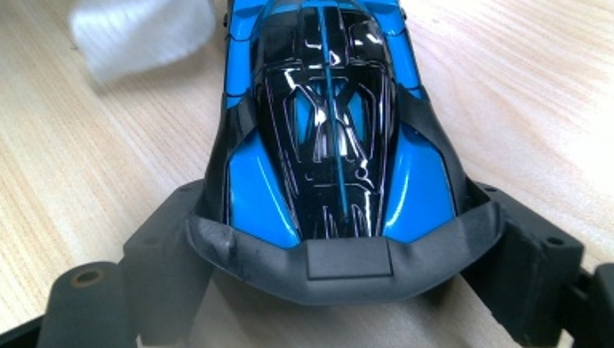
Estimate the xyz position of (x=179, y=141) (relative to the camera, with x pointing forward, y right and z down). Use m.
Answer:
(0.126, -0.046, -0.012)

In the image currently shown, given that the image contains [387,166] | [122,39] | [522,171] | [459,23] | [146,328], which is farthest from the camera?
[459,23]

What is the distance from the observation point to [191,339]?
0.300 feet

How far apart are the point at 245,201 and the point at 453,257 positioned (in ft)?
0.147

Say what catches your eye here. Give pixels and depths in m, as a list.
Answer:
- blue-and-black toy car (334,123): 0.091 m

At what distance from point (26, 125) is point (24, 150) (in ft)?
0.042

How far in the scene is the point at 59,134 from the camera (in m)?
0.128

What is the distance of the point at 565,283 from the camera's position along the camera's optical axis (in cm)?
6.2

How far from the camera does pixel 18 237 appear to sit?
4.20 inches

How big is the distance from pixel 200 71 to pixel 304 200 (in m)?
0.090

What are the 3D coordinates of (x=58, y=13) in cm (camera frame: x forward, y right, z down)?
(16.7, -12.1, -7.8)

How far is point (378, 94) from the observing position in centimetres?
9.5

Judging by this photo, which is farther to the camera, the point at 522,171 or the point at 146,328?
the point at 522,171

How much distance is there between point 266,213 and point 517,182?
88mm

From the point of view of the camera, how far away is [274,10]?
4.11 inches

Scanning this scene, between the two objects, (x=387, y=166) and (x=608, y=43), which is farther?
(x=608, y=43)

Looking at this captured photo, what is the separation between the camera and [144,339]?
0.212 ft

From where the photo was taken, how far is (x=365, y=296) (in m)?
0.066
